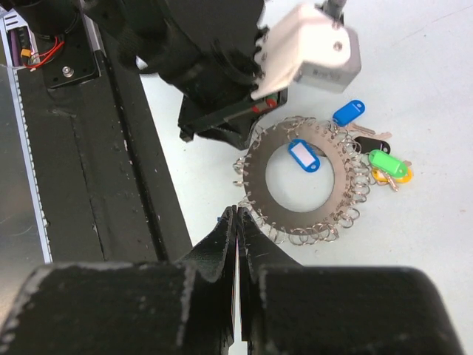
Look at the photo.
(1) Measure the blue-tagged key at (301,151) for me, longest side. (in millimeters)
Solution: 47 mm.
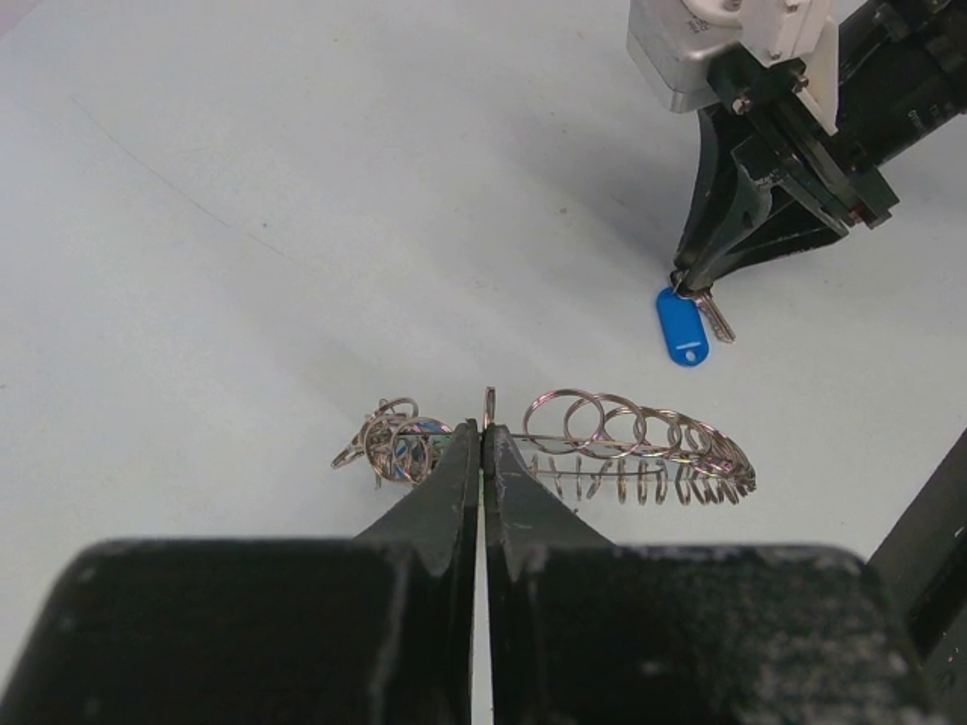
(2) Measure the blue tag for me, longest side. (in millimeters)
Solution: 48 mm.
